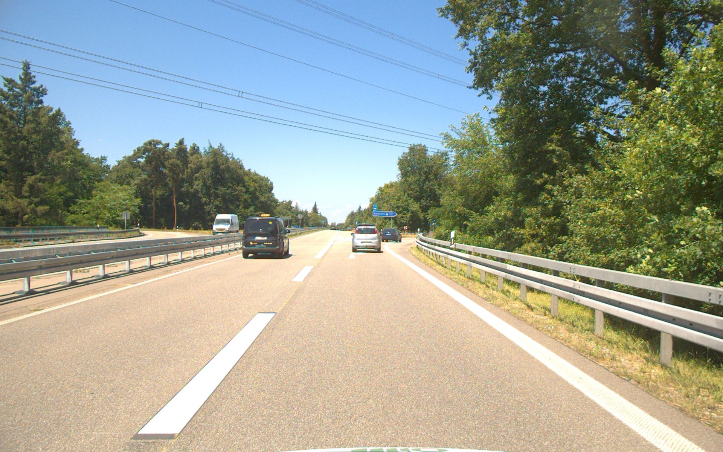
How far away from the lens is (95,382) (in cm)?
594

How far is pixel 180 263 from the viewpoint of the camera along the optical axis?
23.0 m

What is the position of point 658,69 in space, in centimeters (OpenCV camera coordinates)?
(569, -285, 1191)

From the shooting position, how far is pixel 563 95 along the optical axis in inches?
919

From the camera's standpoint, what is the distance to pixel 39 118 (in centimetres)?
6461

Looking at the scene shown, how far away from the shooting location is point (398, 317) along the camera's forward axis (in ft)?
33.7

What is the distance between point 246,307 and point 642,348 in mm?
6767

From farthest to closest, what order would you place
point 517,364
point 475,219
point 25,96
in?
point 25,96 → point 475,219 → point 517,364

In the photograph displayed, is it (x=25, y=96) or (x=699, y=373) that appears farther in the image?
(x=25, y=96)

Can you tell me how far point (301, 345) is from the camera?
25.5 feet

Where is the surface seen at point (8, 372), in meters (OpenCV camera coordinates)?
(-3.73, 1.48, 6.30)

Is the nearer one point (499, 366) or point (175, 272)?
point (499, 366)

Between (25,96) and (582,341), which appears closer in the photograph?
(582,341)

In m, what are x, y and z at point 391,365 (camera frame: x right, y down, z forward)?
(0.26, 1.50, 6.66)

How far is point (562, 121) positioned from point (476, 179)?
1298cm

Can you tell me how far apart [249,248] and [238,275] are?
24.0ft

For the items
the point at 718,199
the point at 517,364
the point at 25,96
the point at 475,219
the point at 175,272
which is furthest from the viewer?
the point at 25,96

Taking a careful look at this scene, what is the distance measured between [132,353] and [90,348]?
2.21 ft

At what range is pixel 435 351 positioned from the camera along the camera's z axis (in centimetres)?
747

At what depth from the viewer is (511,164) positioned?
70.1 feet

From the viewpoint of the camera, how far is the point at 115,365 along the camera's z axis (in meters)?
6.59

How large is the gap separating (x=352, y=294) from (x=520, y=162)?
1035 centimetres

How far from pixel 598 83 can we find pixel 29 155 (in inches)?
2363
